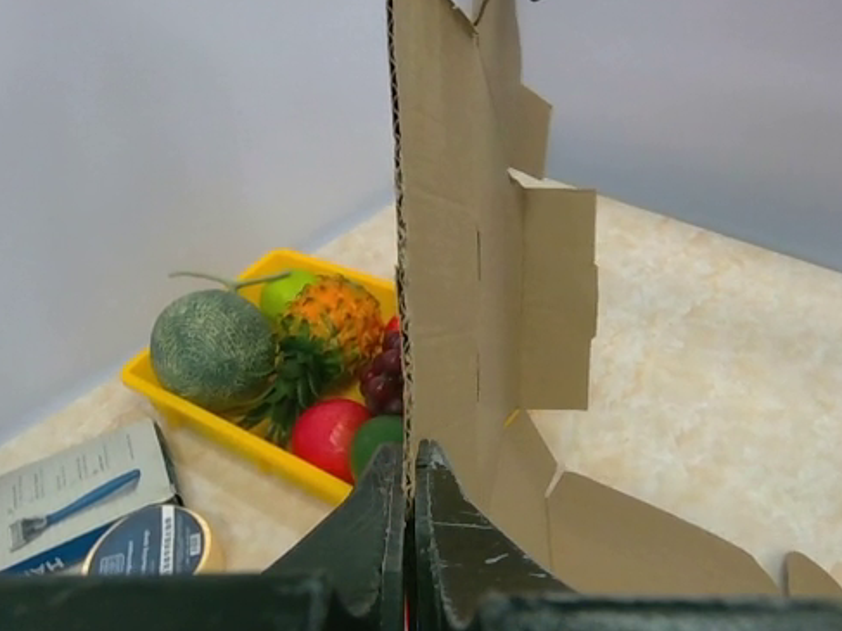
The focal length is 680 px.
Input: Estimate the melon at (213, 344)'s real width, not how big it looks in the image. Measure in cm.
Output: 11.7cm
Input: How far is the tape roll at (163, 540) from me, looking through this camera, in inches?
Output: 21.6in
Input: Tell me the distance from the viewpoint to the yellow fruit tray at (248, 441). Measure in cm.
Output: 58.3cm
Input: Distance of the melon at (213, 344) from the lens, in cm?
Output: 62.2cm
